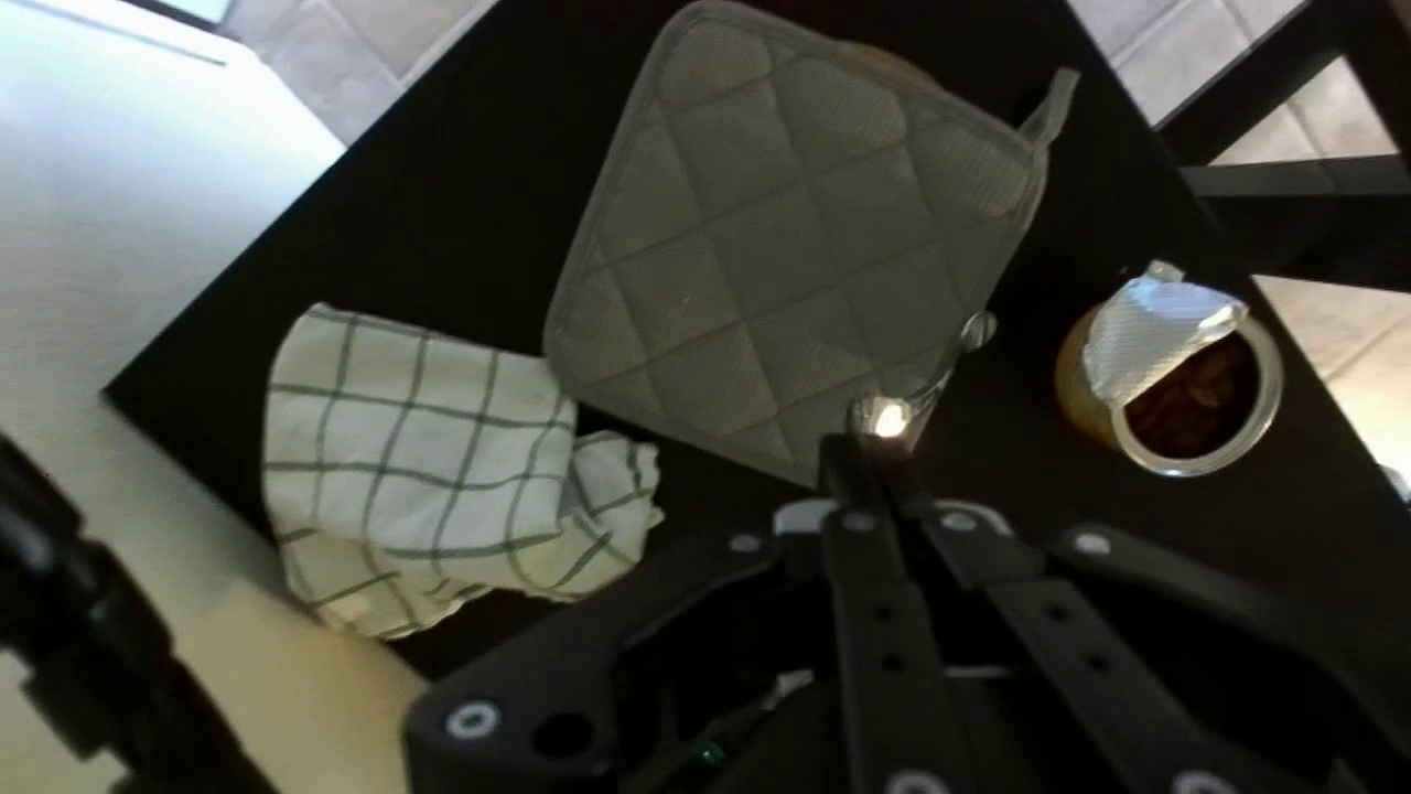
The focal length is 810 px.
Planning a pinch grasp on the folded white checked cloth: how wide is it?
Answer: 7.7in
